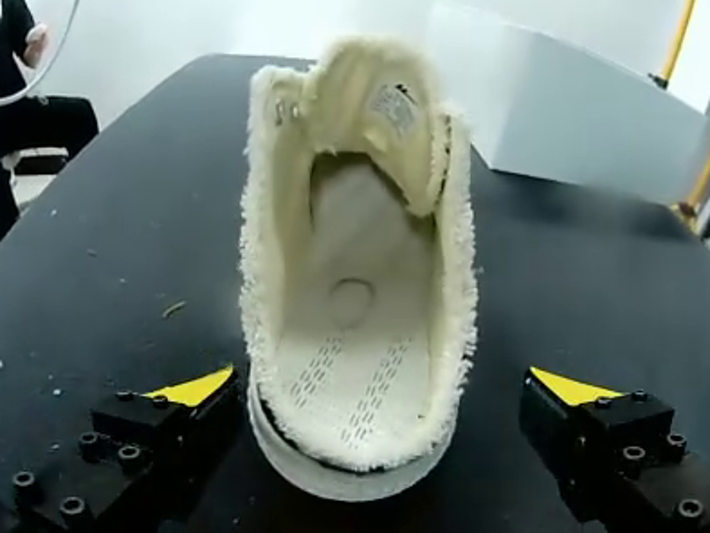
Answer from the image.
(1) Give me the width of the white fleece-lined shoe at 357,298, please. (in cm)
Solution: 7.4 cm
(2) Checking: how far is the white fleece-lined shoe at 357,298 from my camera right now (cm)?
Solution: 17.5 cm
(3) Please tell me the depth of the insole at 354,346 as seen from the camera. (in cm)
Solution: 15.2 cm
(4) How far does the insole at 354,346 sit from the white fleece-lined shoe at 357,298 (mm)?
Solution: 29 mm
